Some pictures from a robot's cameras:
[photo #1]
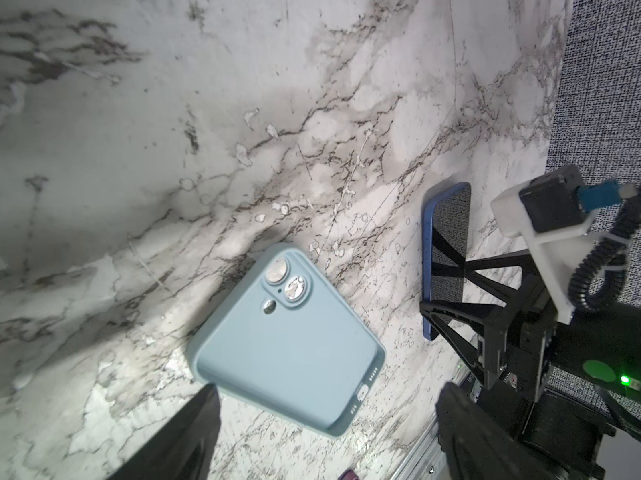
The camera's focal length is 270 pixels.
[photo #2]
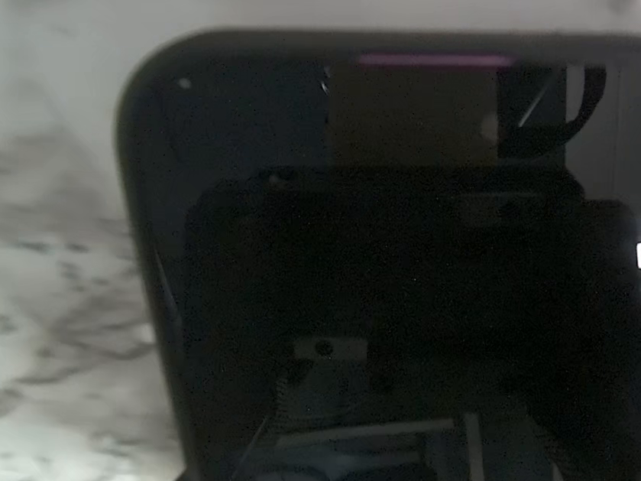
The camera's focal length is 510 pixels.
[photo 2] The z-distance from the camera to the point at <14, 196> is 8.8 cm.
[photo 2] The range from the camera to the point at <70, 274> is 9.2 cm.
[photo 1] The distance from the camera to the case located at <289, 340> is 16.3 cm.
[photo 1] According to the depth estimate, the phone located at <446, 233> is 24.3 cm from the camera.
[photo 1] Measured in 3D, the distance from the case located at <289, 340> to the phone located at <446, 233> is 16.8 cm.
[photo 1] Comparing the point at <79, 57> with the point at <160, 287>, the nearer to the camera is the point at <79, 57>.
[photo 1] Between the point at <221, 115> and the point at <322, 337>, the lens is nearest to the point at <221, 115>.
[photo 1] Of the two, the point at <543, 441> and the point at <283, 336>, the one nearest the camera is the point at <283, 336>.
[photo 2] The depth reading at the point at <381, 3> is 6.5 cm.
